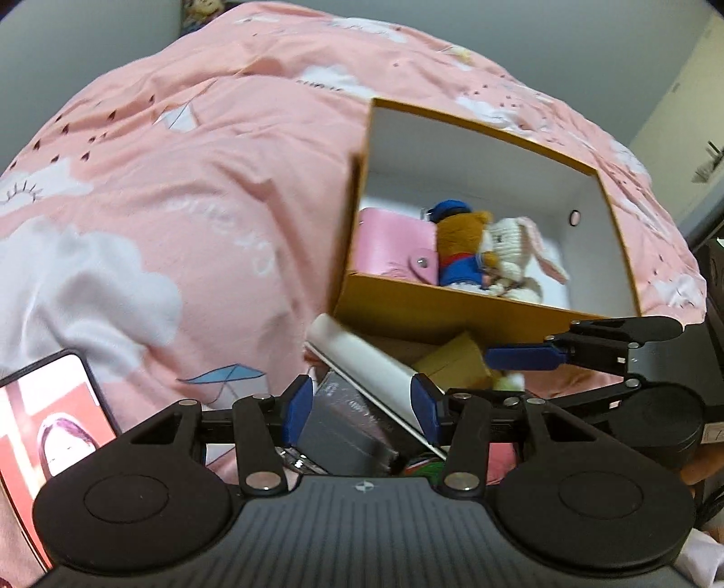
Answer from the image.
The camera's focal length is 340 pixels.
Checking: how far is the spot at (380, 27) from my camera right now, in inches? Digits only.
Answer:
34.5
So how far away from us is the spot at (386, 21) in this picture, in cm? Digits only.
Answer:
149.2
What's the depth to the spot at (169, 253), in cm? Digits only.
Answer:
16.7
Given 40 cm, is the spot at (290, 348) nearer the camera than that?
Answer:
yes
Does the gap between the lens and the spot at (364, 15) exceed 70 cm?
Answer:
yes
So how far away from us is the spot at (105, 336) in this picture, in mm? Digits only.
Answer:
134
